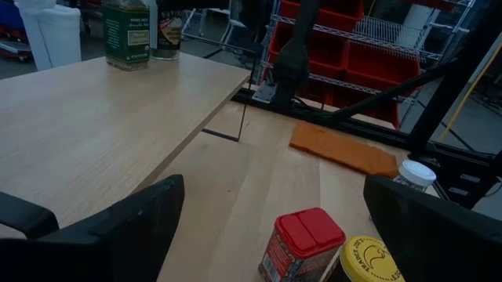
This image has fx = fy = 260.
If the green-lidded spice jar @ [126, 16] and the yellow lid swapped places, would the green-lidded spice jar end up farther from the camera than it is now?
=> no
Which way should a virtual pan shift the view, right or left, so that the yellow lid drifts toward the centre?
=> right
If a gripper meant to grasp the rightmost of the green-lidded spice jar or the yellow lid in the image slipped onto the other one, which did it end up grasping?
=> the green-lidded spice jar
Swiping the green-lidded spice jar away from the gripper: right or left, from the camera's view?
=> left
